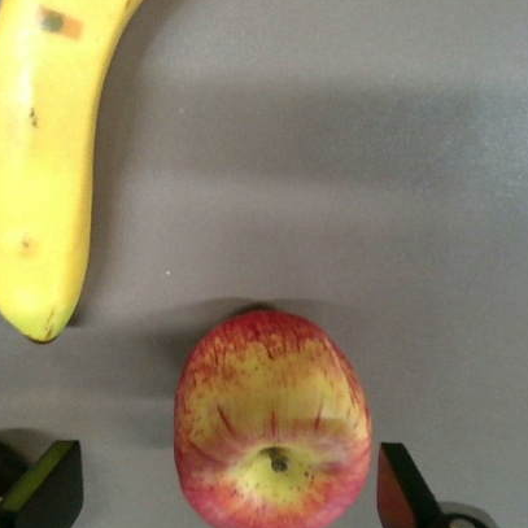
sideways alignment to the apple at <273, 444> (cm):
1.4 to the right
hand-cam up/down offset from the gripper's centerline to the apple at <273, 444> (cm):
1.3 up
